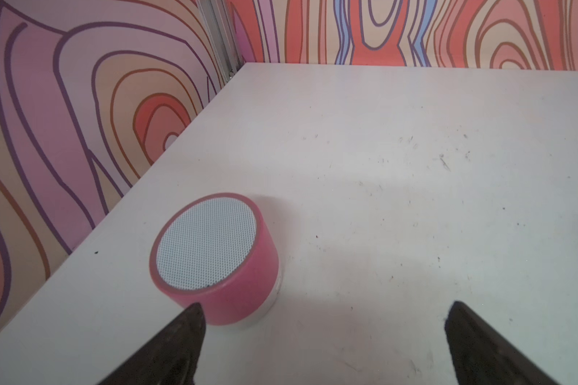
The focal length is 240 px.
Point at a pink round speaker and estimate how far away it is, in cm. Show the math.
Position in the image: (214, 255)
Edge pixels: (189, 204), (238, 323)
Size in pixels = √((238 - 189)² + (323 - 204)²) = 129 px
Real size ≈ 7.3 cm
Depth = focal length · real size / size in pixels = 240 · 7.3 / 129 = 13.6 cm
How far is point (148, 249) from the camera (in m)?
0.20
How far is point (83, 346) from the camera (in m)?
0.16
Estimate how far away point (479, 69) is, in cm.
36.6
